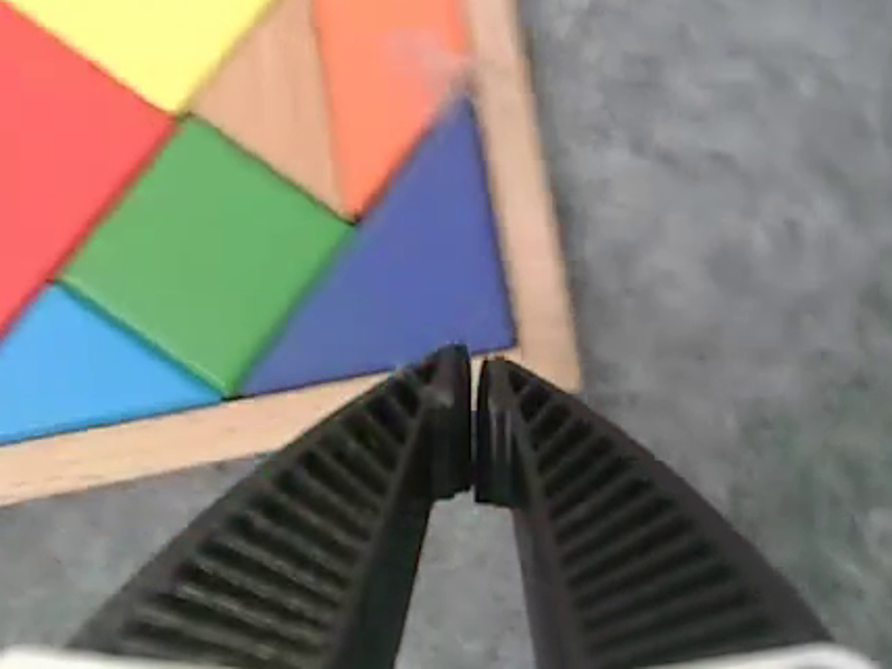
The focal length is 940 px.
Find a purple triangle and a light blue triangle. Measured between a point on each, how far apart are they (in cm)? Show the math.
Purple triangle: pixel (407, 259), depth ≈ 17.3 cm
Light blue triangle: pixel (65, 376), depth ≈ 16.0 cm
Gap across the image ≈ 5.9 cm
Depth gap = 17.3 - 16.0 = 1.3 cm
Distance = √(gap across the image² + depth gap²) = √(5.9² + 1.3²) = 6.0 cm
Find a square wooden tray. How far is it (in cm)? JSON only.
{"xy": [517, 174], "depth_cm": 17.9}
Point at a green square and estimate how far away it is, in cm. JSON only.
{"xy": [211, 251], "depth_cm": 16.7}
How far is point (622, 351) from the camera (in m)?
0.180
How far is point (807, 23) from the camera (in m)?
0.198
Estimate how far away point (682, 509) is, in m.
0.096
